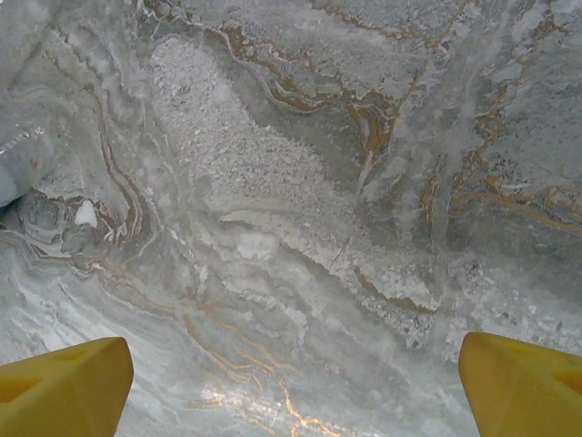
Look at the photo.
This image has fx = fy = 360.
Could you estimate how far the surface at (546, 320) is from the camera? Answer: About 14.1 centimetres from the camera.
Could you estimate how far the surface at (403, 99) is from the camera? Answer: About 16.9 centimetres from the camera.
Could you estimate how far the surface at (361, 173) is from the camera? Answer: About 17.4 centimetres from the camera.
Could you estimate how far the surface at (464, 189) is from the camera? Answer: About 15.6 centimetres from the camera.
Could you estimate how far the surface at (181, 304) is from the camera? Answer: About 20.7 centimetres from the camera.
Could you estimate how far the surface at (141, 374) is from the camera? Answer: About 21.4 centimetres from the camera.
